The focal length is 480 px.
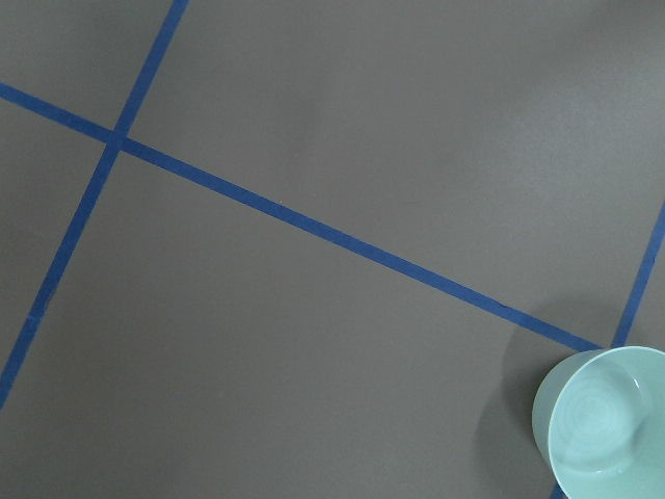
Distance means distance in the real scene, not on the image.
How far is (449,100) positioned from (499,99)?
0.038 metres

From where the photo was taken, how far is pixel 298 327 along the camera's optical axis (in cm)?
34.8

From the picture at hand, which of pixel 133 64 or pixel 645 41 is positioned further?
pixel 645 41

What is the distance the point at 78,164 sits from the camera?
339 mm

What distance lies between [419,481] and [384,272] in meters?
0.155

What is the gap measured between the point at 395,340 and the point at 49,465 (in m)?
0.258

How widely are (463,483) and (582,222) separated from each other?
0.214m

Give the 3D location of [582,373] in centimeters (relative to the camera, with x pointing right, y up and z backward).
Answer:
(18.5, -9.1, -35.7)

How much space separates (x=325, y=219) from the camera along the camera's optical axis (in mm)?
351

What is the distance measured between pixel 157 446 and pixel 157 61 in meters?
0.273

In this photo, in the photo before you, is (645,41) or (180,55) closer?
(180,55)

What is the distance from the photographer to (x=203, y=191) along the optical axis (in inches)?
13.56

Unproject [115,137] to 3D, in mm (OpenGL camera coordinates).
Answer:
(-153, 80, -340)

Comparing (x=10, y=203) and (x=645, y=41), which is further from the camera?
(x=645, y=41)

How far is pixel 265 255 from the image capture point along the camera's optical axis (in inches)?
13.67

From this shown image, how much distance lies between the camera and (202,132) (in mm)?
345

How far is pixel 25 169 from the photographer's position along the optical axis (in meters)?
0.336

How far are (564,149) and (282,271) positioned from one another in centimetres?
23.1

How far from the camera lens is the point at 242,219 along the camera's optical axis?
13.63 inches

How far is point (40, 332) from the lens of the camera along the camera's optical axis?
1.100 feet

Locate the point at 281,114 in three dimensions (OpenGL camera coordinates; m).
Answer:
(-0.037, 0.099, -0.349)
